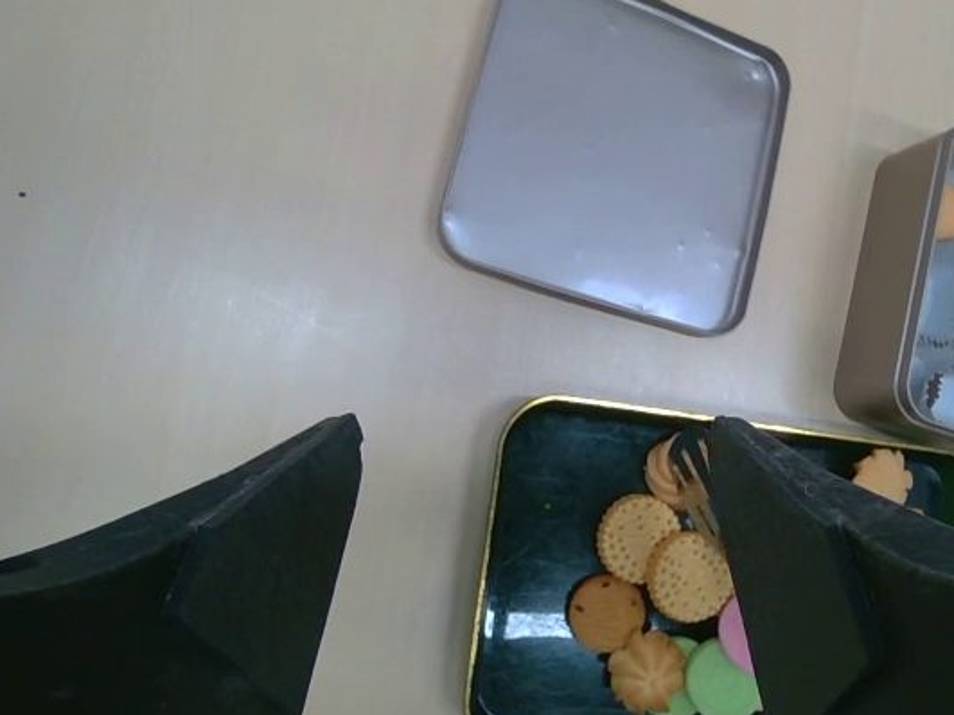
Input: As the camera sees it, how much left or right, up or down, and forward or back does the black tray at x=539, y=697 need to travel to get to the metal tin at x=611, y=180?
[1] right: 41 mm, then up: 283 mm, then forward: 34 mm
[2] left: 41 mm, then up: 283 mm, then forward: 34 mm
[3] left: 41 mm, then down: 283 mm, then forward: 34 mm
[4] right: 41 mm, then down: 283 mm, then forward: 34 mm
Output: 1
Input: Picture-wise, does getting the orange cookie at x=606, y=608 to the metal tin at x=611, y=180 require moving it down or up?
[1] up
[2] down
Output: 1
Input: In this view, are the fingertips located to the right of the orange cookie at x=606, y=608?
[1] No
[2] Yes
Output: 1
